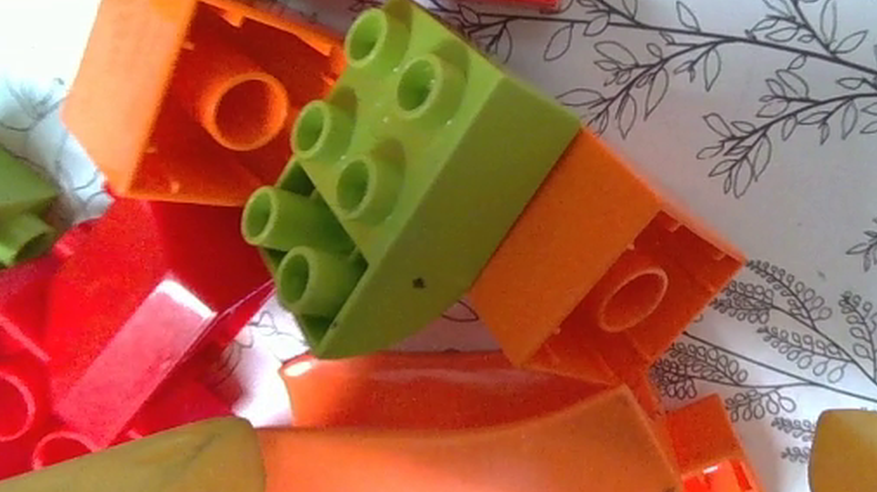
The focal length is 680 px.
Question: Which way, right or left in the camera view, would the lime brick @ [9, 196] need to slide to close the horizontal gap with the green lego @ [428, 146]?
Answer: Right

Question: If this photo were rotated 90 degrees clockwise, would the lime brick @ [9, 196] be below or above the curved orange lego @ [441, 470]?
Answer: Above

